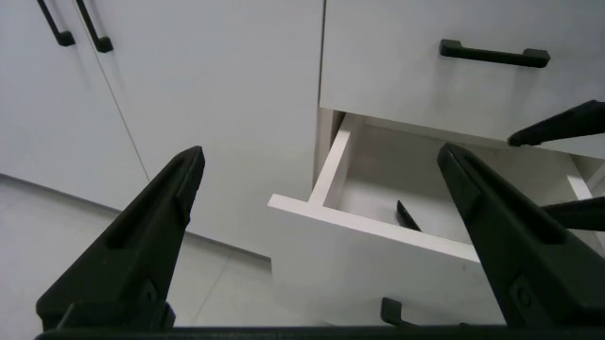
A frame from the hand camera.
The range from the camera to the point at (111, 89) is 0.55 m.
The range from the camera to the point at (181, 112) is 0.53 m.
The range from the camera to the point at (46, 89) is 0.60 m.
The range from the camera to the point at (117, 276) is 0.07 m.
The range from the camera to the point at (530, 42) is 0.32 m.
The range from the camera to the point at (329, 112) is 0.45 m.
